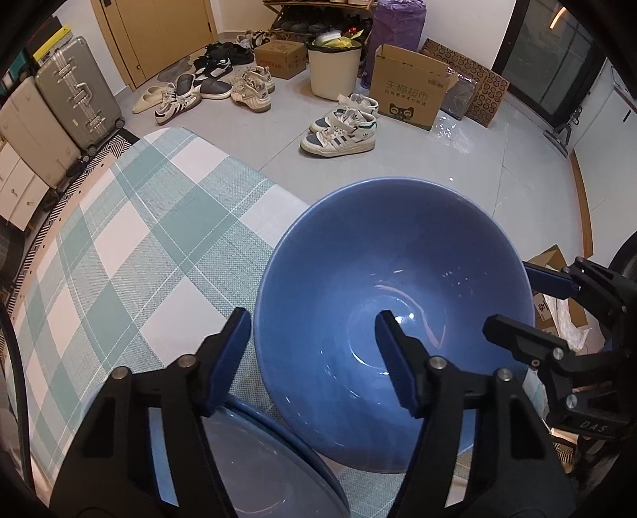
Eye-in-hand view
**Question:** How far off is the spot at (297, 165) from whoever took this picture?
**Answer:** About 0.828m.

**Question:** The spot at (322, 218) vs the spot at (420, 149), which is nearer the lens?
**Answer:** The spot at (322, 218).

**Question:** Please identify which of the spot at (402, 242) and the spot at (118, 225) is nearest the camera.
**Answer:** The spot at (402, 242).

